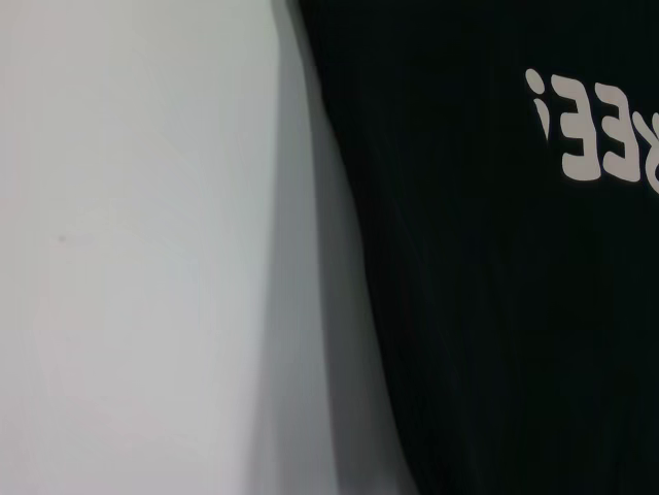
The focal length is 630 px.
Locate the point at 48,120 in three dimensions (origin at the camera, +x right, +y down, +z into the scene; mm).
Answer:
(-74, -35, 171)

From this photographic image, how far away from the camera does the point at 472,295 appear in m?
0.24

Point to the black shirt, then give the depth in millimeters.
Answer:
(484, 310), 243 millimeters

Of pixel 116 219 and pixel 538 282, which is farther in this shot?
pixel 538 282

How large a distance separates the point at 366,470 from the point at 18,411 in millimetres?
105

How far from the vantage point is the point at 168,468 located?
16.6cm

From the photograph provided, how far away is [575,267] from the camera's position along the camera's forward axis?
0.28 metres

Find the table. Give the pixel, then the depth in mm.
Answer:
(125,259), 173 mm

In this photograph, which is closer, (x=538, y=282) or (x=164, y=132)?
(x=164, y=132)

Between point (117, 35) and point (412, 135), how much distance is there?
0.367 ft

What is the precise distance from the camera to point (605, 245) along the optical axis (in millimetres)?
304

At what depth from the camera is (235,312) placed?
0.618ft

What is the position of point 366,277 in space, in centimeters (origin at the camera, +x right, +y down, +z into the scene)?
(1.5, 1.0, 22.1)

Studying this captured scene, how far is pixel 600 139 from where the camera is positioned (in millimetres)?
327

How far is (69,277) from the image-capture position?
0.16 m

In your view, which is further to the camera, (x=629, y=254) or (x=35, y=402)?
(x=629, y=254)

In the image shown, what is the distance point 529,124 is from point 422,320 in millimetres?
128

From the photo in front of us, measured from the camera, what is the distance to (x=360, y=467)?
0.656 feet

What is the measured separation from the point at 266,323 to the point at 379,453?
0.190 feet
